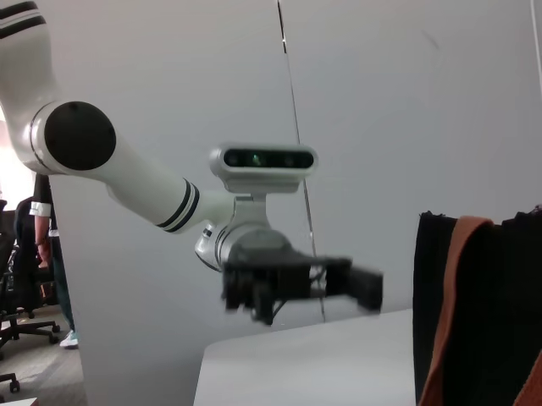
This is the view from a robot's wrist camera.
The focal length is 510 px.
Compute the norm of the vector from the spot at pixel 25,272 to the spot at pixel 296,21. Use mm.
Answer:
They're about 3580mm apart.
how far is it the spot at pixel 390,379 to the spot at pixel 89,82
Use mm.
Answer:
That's roughly 605mm.
Is the spot at pixel 62,18 or is the spot at pixel 25,272 the farther one from the camera?
Answer:
That's the spot at pixel 25,272.
Tell me the distance between the camera and the spot at pixel 390,379. Use mm.
Answer:
About 583mm from the camera.
depth of the spot at pixel 296,21
Use mm.
Answer:
Somewhere near 814mm.
What depth does the camera see the spot at pixel 429,39 at, in mm?
Answer:
829mm, roughly.
